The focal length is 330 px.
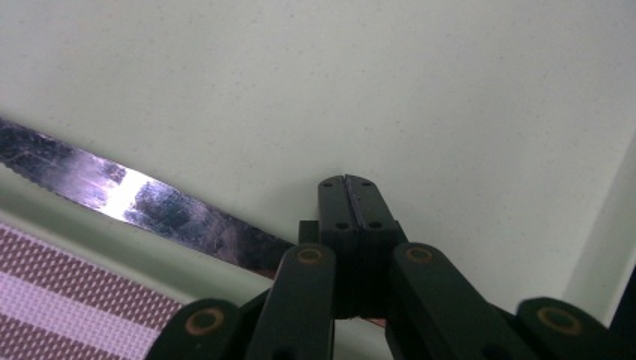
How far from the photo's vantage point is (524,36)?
128 mm

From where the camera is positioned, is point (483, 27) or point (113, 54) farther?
point (483, 27)

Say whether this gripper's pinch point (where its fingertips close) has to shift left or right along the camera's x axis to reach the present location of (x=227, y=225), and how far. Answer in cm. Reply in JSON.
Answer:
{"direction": "left", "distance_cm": 4.0}

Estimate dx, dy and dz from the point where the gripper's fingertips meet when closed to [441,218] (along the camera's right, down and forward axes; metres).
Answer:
(0.037, 0.007, 0.009)

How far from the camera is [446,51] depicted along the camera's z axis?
12.3 centimetres

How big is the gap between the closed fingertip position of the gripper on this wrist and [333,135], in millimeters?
24

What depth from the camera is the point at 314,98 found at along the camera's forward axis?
0.114 m

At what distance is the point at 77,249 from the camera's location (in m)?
0.101

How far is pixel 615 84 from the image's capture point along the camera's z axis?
13.5 cm

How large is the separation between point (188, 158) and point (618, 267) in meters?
0.168

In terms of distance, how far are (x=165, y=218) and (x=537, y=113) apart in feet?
0.475

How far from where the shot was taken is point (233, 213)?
0.360ft

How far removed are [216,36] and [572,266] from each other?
16.3cm

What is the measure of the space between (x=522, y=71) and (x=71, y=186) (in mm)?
167

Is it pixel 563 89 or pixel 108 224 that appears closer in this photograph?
pixel 108 224

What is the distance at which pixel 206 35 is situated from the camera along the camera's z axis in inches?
4.27

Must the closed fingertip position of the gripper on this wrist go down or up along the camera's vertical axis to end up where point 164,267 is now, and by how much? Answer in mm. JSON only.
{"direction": "down", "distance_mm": 21}

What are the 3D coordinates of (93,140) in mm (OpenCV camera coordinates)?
(-71, -13, 103)

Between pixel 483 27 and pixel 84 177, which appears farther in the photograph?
pixel 483 27

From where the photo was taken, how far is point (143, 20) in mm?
105

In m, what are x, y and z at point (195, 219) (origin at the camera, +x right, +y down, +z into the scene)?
(-0.040, 0.013, 0.107)

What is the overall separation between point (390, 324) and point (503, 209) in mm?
79

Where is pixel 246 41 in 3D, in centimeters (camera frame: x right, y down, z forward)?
(-2.4, -4.7, 11.0)

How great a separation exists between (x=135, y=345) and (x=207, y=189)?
56mm

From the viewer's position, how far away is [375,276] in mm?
77
